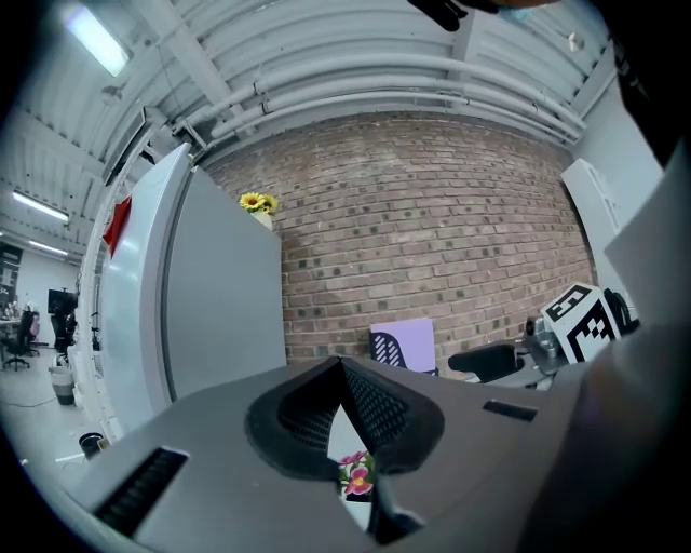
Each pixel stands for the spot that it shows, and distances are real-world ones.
Between pixel (263, 285) and pixel (325, 333), what's the distance?
approx. 34.2 centimeters

Could you figure out which of pixel (220, 293) and pixel (446, 260) is farther away?
pixel (446, 260)

Which is the far one, pixel (325, 333) or pixel (263, 285)?
pixel (325, 333)

Depth to pixel (307, 156), please.
approx. 92.8 centimeters

Length of the straight line joining pixel (203, 329) and pixel (446, 260)?
approx. 91.7 centimeters

Say how far pixel (220, 293) is from pixel (307, 156).
approx. 101.9 centimeters

Quick one: how much further out is pixel (356, 160) than pixel (203, 329)?
approx. 57.6 centimeters

